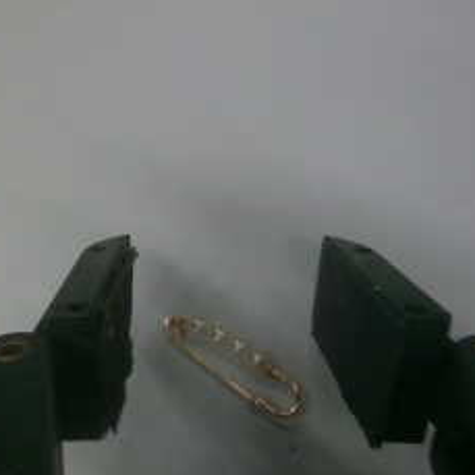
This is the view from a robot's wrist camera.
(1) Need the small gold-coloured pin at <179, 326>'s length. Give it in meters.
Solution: 0.038 m.
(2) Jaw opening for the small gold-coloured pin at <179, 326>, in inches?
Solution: 0.5 in.
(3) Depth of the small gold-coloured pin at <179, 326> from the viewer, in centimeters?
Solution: 11.9 cm.
